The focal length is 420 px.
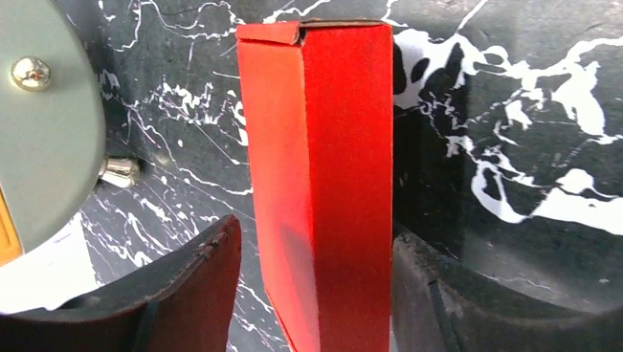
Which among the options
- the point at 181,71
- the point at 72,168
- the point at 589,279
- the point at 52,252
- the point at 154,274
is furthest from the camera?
the point at 52,252

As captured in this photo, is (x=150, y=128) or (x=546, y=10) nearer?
(x=546, y=10)

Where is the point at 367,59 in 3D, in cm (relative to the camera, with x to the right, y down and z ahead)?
(1.4, -3.0, 10.7)

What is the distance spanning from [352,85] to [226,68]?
126 mm

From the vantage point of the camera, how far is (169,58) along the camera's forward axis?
25.4 centimetres

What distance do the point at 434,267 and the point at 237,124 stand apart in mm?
154

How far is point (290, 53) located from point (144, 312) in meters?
0.07

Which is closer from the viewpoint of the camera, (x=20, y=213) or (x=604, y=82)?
(x=604, y=82)

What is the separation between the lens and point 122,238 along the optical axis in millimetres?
423

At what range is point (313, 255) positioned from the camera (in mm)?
122

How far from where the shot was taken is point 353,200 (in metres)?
0.12

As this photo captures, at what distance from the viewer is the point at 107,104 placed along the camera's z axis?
346 millimetres

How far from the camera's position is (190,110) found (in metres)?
0.26

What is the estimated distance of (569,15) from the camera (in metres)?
0.11

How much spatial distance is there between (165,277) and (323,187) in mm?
48

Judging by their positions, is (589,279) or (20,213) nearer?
(589,279)

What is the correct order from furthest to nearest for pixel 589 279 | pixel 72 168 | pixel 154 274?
pixel 72 168, pixel 589 279, pixel 154 274

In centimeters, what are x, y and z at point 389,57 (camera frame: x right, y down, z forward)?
(2.0, -3.1, 10.8)

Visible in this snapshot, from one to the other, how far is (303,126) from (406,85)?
54 mm

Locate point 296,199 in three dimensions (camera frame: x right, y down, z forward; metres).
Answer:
(-0.005, 0.007, 0.127)

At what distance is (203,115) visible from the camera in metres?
0.25

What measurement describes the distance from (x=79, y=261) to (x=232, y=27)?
0.49 meters

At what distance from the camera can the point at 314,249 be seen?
0.12 m
